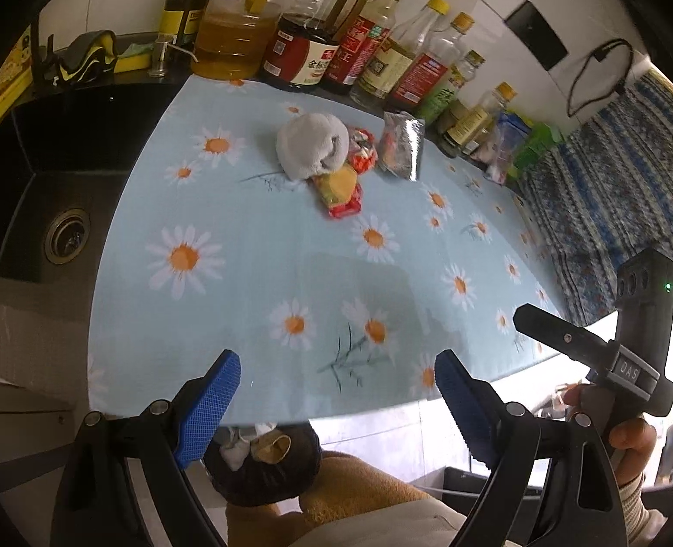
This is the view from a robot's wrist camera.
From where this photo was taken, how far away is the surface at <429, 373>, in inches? Its depth is about 9.6 in.
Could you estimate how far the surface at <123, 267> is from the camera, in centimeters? Close to 16.0 cm.
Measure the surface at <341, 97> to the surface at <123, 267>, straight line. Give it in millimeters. Around 413 mm, point to point.
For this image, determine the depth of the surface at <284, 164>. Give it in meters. The depth is 0.251 m.
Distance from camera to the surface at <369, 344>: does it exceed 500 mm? No
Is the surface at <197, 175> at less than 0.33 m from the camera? Yes
